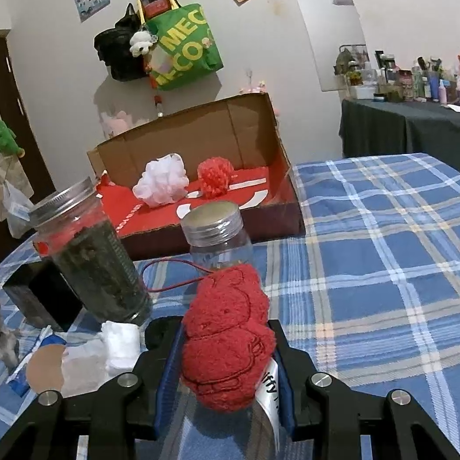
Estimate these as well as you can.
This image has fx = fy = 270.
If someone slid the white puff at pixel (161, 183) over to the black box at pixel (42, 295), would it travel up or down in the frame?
down
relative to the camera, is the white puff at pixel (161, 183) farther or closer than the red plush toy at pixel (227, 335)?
farther
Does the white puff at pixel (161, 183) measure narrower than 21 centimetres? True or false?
True.
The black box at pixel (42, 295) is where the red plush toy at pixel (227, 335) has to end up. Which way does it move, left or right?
left
